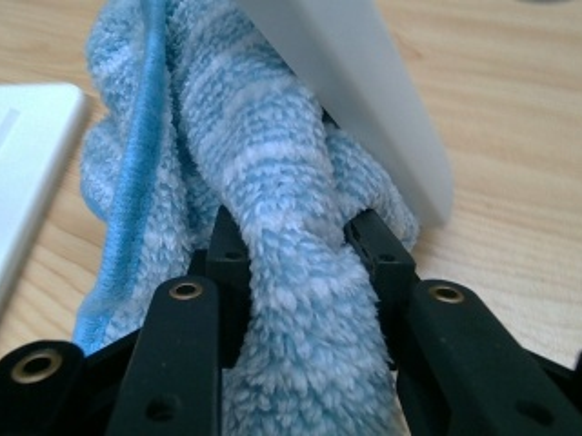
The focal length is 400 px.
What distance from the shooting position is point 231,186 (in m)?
0.088

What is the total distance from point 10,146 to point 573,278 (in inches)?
11.41

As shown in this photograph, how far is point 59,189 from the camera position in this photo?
203mm

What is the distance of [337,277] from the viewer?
76 millimetres

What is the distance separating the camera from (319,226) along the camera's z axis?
81mm

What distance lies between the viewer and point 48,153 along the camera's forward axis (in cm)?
21.7

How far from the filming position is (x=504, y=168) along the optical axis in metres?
0.182

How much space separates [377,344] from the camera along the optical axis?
0.074m

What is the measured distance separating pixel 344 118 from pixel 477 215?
0.102 meters

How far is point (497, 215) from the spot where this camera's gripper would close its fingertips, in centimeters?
10.3

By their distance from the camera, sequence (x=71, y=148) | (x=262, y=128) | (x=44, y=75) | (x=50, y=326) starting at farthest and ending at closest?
1. (x=44, y=75)
2. (x=71, y=148)
3. (x=50, y=326)
4. (x=262, y=128)

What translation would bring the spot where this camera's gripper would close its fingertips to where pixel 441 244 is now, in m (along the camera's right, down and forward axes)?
(0.061, 0.004, 0.053)

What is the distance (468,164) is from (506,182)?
1.7 centimetres

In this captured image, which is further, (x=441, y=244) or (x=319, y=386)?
(x=441, y=244)

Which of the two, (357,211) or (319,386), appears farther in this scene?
(357,211)

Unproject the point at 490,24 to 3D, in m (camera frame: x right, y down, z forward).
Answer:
(0.114, -0.111, 0.234)

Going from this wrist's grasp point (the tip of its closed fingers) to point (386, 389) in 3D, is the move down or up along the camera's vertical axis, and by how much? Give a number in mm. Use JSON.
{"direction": "down", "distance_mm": 24}

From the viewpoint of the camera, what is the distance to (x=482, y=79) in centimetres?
21.2

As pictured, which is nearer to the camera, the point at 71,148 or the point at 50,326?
the point at 50,326

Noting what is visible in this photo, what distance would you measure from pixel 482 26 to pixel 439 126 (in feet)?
0.272

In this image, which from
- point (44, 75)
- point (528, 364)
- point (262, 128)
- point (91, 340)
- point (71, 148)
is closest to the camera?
point (528, 364)

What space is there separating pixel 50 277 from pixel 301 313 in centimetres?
15.4

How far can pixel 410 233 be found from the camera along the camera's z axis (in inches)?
5.06

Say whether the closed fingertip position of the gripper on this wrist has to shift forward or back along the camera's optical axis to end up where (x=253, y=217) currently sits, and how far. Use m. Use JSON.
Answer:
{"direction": "back", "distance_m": 0.031}

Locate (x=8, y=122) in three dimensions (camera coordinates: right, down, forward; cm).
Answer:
(-17.9, -6.0, 23.5)

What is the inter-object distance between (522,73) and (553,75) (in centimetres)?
1.4

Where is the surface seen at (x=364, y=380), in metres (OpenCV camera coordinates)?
(0.013, 0.028, 0.069)
